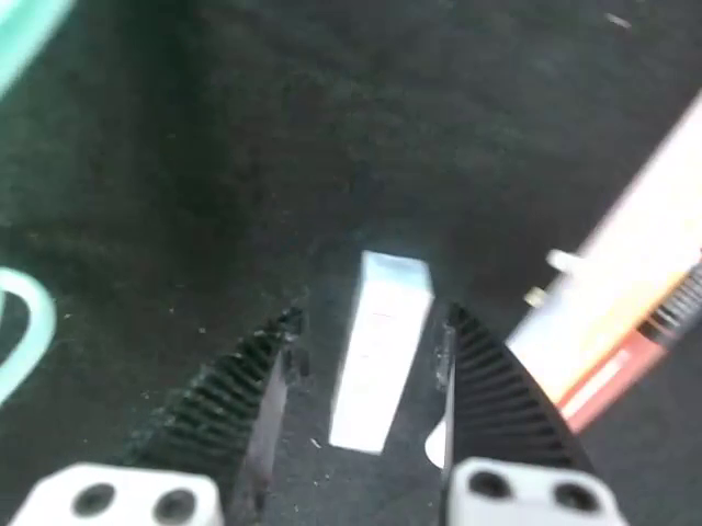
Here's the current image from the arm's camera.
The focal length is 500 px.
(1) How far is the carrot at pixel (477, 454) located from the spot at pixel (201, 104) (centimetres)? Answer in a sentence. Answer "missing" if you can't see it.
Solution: missing
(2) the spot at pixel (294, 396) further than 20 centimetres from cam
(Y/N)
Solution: N
